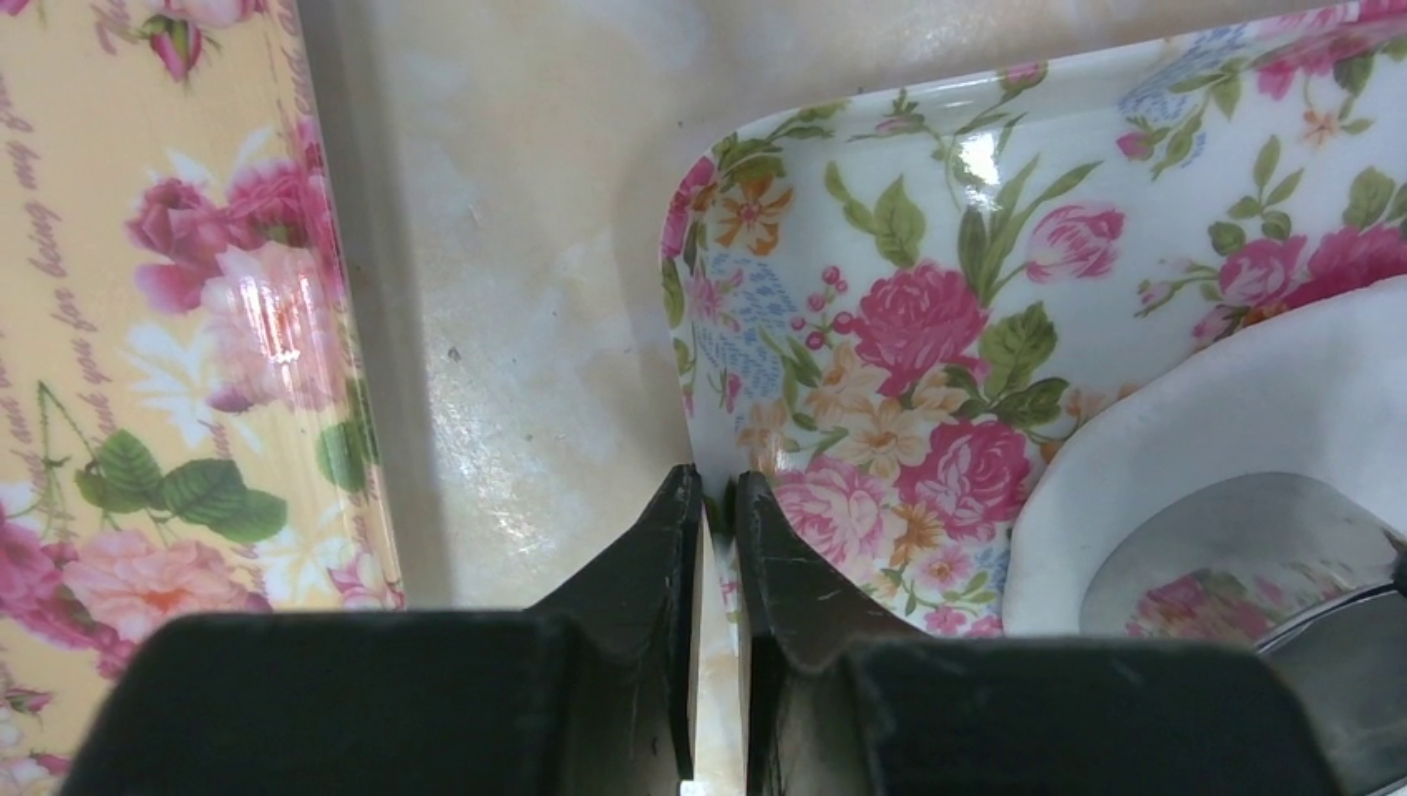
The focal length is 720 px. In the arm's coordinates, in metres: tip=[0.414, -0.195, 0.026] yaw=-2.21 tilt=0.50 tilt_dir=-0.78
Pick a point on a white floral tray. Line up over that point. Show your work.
White floral tray: at (959, 249)
Spot straight below the gripper: (714, 482)
Error right in the picture ~ 0.047 m
Error up in the picture ~ 0.049 m
Picture right, in the arm's axes = (cos(yaw), sin(yaw)) = (cos(-2.21), sin(-2.21)) = (-0.597, -0.803)
Picture up, in the arm's axes = (-sin(yaw), cos(yaw)) = (0.803, -0.597)
Move = error right * picture right + error up * picture up = 0.047 * (-0.597, -0.803) + 0.049 * (0.803, -0.597) = (0.011, -0.067) m
Target = tip + move = (0.414, -0.195) + (0.011, -0.067) = (0.425, -0.262) m
Distance to move = sqrt(0.011**2 + (-0.067)**2) = 0.068 m
Already lined up (within 0.02 m)? 0.068 >= 0.02, so no
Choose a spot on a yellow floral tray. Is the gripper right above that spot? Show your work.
Yellow floral tray: at (193, 493)
Spot straight below the gripper: (714, 482)
Error right in the picture ~ -0.105 m
Error up in the picture ~ 0.003 m
Picture right, in the arm's axes = (cos(yaw), sin(yaw)) = (cos(-2.21), sin(-2.21)) = (-0.597, -0.803)
Picture up, in the arm's axes = (-sin(yaw), cos(yaw)) = (0.803, -0.597)
Move = error right * picture right + error up * picture up = -0.105 * (-0.597, -0.803) + 0.003 * (0.803, -0.597) = (0.065, 0.083) m
Target = tip + move = (0.414, -0.195) + (0.065, 0.083) = (0.479, -0.112) m
Distance to move = sqrt(0.065**2 + 0.083**2) = 0.105 m
Lined up (within 0.02 m)? 0.105 >= 0.02, so no
